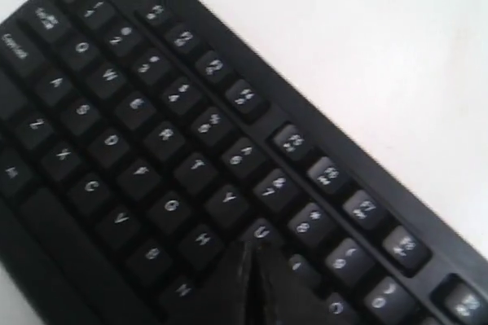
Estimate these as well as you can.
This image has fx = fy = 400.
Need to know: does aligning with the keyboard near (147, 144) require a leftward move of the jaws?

yes

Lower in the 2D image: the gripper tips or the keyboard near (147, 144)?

the gripper tips

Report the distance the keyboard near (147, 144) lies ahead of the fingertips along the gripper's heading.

roughly 0.063 m

